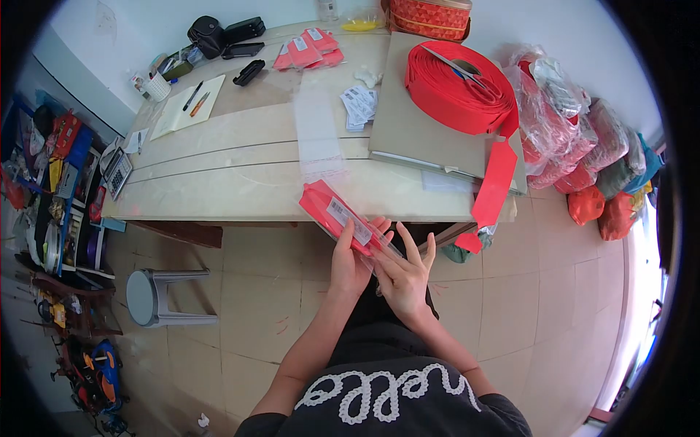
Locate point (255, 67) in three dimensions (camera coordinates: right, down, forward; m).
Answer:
(-0.224, -0.441, 0.522)

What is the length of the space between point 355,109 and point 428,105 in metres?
0.158

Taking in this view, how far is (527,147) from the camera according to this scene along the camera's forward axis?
661mm

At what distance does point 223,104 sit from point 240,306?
3.429 ft

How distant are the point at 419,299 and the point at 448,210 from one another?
181mm

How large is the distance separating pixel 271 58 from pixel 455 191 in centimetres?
64.5

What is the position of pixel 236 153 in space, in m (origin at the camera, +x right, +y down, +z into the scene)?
(-0.220, -0.147, 0.467)

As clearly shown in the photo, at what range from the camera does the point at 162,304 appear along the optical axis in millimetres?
750

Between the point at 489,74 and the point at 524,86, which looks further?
the point at 524,86

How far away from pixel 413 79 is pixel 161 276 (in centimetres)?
118.9

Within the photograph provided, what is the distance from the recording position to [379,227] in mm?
352

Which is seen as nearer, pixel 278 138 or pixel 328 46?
pixel 278 138

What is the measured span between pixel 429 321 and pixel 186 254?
4.955 feet

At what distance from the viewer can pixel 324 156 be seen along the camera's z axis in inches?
16.95

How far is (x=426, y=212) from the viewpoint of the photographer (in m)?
0.386

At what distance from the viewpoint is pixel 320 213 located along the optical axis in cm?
38.4

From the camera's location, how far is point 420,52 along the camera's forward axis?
14.11 inches

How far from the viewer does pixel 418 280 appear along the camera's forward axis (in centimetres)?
28.7

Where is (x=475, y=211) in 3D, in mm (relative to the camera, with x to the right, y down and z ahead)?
(274, -12, 363)

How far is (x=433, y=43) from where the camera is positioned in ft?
1.205

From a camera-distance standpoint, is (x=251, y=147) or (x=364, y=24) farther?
(x=364, y=24)
